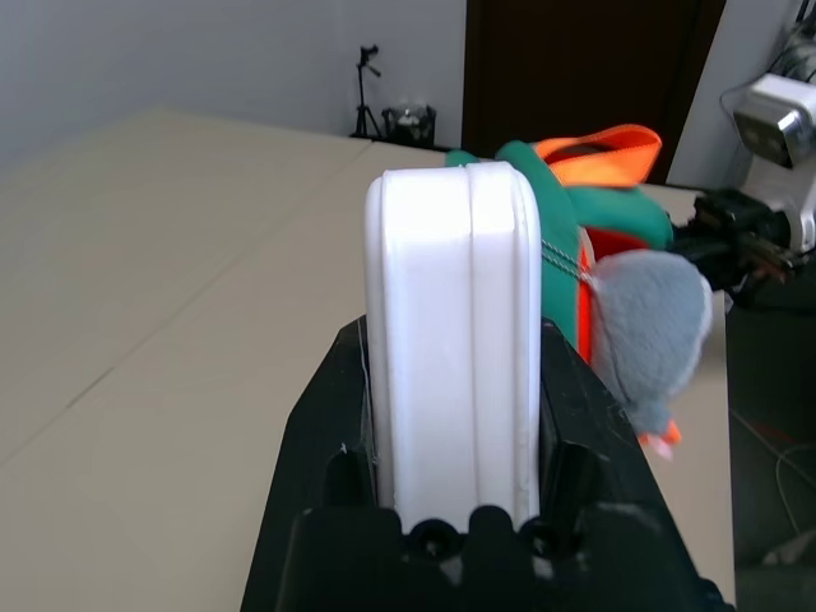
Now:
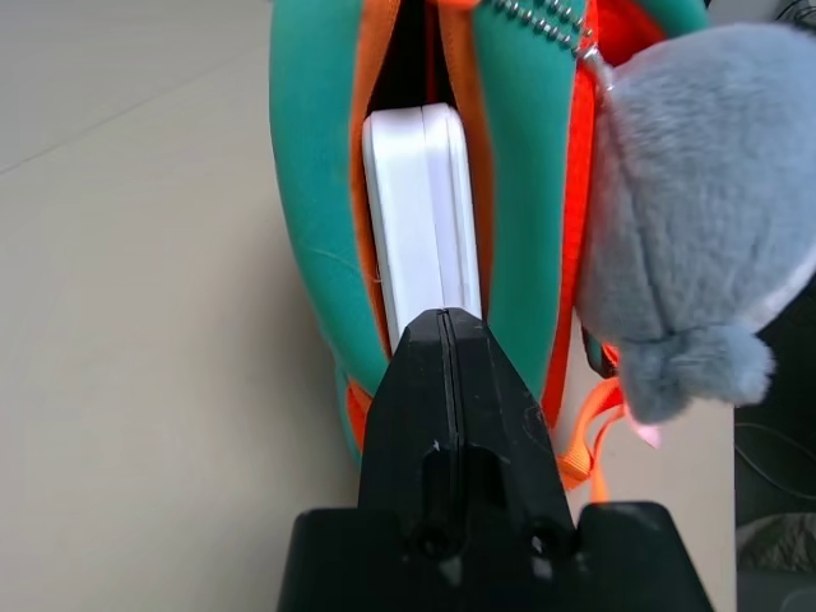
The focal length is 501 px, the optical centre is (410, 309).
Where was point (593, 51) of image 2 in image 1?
[592, 270]
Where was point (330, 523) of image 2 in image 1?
on the gripper
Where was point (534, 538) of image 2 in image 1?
on the gripper
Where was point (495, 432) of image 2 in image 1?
on the gripper
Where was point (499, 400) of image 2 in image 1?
on the gripper
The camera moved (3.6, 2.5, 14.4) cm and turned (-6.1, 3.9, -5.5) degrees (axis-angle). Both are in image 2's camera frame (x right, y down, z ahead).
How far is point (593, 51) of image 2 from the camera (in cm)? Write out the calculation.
In image 1: (592, 270)
Lens distortion: small
With the camera's turn undone = (592, 270) rotated by (6.1, -3.9, 5.5) degrees = (562, 233)
Parallax in y = 233 - 51 = 182 px
Pixels from centre = 233 - 309 = -76 px
Depth = (focal length * move down - pixels from centre * move ahead) / parallax = (501 * 2.5 - (-76) * 14.4) / 182 = (1252.5 - (-1094.4)) / 182 = 2346.9 / 182 = 12.9 cm
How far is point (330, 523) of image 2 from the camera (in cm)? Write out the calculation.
In image 1: it moves with the camera, so can't triangulate
Estimated depth ~ 6.4 cm
